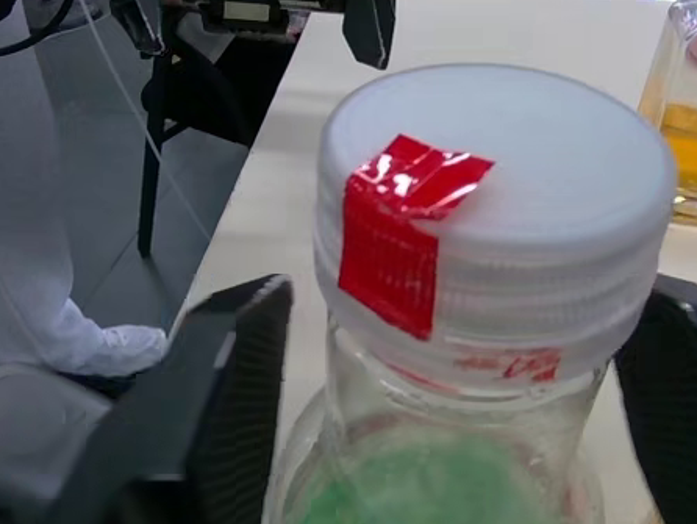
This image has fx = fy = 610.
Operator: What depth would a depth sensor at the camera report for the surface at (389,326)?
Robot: The camera is 2.7 inches from the surface at (389,326).
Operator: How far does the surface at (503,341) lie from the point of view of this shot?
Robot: It's about 2.6 inches away.
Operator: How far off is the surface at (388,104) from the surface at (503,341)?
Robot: About 1.3 inches.
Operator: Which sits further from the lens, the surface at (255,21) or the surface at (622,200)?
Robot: The surface at (255,21) is more distant.
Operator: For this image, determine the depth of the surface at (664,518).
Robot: Looks like 3.0 inches.
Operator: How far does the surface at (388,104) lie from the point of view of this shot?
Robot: Estimated at 2.9 inches.
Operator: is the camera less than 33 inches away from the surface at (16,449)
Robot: Yes.
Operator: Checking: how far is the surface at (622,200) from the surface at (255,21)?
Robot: Just about 10.0 inches.
